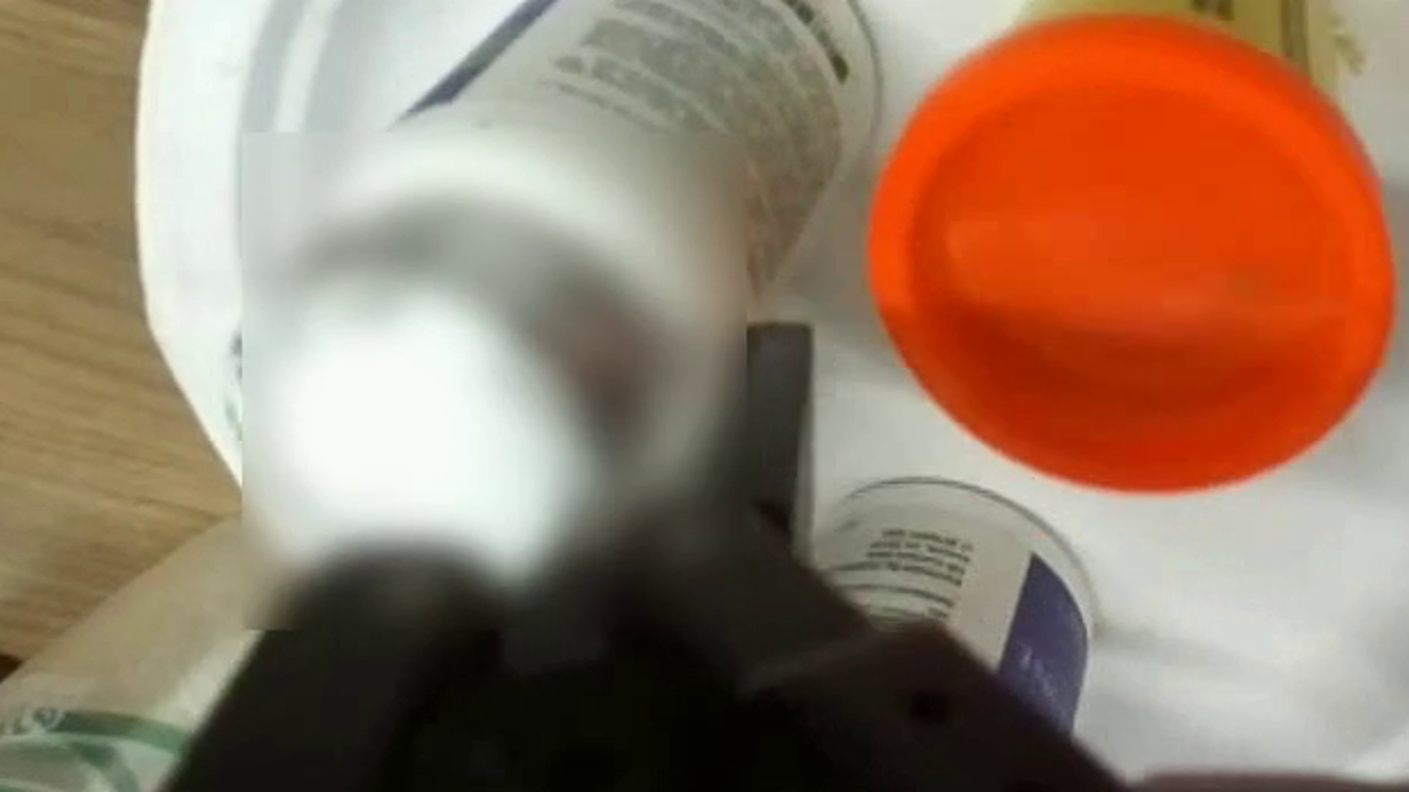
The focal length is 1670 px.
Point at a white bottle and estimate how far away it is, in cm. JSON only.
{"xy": [530, 261], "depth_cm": 15.7}
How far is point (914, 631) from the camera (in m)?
0.099
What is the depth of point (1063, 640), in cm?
24.0
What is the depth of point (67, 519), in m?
0.316
